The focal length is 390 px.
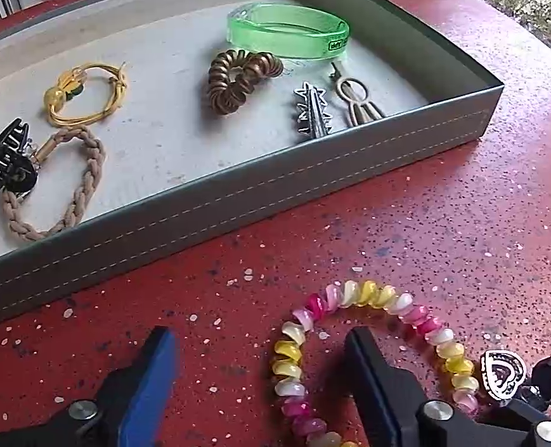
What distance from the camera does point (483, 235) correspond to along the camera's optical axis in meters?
0.155

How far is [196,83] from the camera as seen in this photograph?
203mm

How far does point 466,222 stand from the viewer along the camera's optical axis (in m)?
0.159

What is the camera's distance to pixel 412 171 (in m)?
0.174

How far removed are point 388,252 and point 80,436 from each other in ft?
0.404

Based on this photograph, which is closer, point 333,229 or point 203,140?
point 333,229

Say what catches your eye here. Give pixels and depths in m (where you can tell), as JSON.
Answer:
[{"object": "braided beige band", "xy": [60, 188]}, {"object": "grey tray", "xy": [155, 239], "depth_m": 0.131}, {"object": "silver heart pendant", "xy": [502, 375], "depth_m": 0.115}, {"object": "brown coil tie", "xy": [241, 80]}, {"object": "green bangle", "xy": [288, 30]}, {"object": "yellow cord bracelet", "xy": [85, 96]}]

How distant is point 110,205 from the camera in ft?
0.504

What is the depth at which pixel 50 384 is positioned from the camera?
11.3cm

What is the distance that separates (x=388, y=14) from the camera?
0.218 meters

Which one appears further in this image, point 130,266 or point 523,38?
point 523,38

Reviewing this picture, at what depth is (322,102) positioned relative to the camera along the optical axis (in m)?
0.191

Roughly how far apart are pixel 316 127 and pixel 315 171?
0.041 metres

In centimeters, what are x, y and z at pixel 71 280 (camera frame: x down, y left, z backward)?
(2.0, 7.2, -12.5)

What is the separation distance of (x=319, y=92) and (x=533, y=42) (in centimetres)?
25.9

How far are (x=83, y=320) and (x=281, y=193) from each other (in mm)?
87

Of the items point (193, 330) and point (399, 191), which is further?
point (399, 191)

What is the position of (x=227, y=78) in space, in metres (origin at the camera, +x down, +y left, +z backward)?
(-0.073, 0.024, -0.187)
